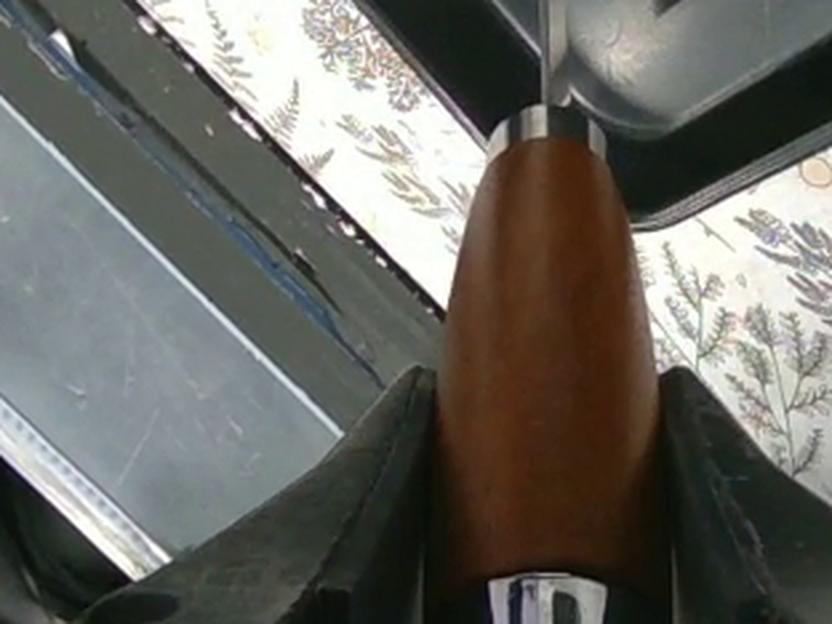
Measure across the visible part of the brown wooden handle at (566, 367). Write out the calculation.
Real span ≈ 2.3 cm
Edges: (441, 369), (651, 367)
Span in pixels = √((651 - 441)² + (369 - 367)²) = 210 px
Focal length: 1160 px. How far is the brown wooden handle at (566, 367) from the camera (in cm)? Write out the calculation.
Depth = focal length · real span / span in pixels = 1160 · 2.3 / 210 = 12.7 cm
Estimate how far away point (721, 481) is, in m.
0.098
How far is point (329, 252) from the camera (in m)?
0.432
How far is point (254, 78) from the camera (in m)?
0.390
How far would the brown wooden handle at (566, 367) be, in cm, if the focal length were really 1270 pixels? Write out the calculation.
Depth = focal length · real span / span in pixels = 1270 · 2.3 / 210 = 13.9 cm
